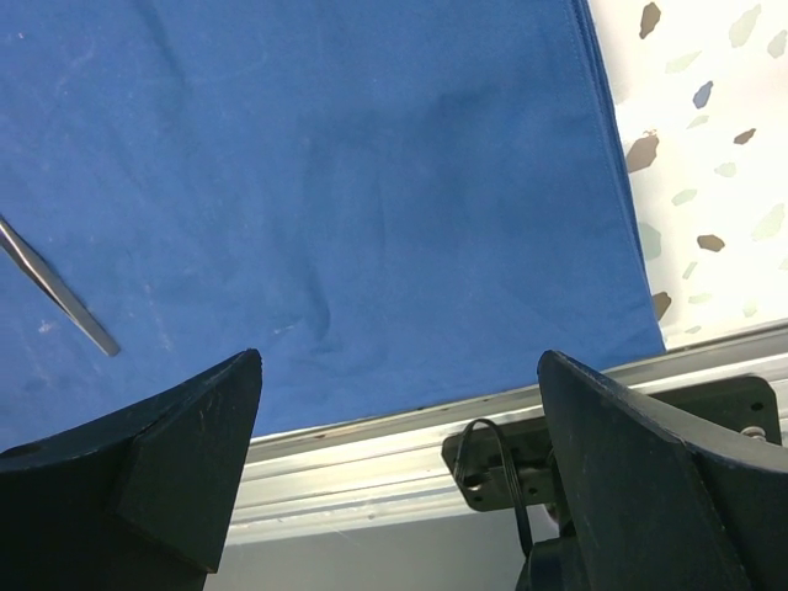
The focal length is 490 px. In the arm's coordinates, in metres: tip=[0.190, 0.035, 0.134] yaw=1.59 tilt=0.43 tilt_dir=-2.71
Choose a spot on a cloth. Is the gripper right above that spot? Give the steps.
Cloth: pixel (373, 193)
Spot straight below the gripper: (443, 232)
Gap right in the image ≈ -0.037 m
Gap up in the image ≈ 0.019 m
Image right, in the arm's axes = (cos(yaw), sin(yaw)) = (cos(1.59), sin(1.59)) = (-0.019, 1.000)
Image up, in the arm's axes = (-sin(yaw), cos(yaw)) = (-1.000, -0.019)
Move = gap right * image right + gap up * image up = -0.037 * (-0.019, 1.000) + 0.019 * (-1.000, -0.019) = (-0.018, -0.037) m
Target = tip + move = (0.190, 0.035) + (-0.018, -0.037) = (0.172, -0.002) m
Length of the move = sqrt((-0.018)^2 + (-0.037)^2) = 0.041 m
Lined up (within 0.02 m)? 0.041 >= 0.02, so no
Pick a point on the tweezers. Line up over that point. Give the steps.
Tweezers: pixel (22, 255)
Spot straight below the gripper: (443, 232)
Gap right in the image ≈ -0.261 m
Gap up in the image ≈ -0.026 m
Image right, in the arm's axes = (cos(yaw), sin(yaw)) = (cos(1.59), sin(1.59)) = (-0.019, 1.000)
Image up, in the arm's axes = (-sin(yaw), cos(yaw)) = (-1.000, -0.019)
Move = gap right * image right + gap up * image up = -0.261 * (-0.019, 1.000) + (-0.026) * (-1.000, -0.019) = (0.031, -0.261) m
Target = tip + move = (0.190, 0.035) + (0.031, -0.261) = (0.221, -0.226) m
Length of the move = sqrt(0.031^2 + (-0.261)^2) = 0.263 m
Lined up before the move (within 0.02 m)? 0.263 >= 0.02, so no
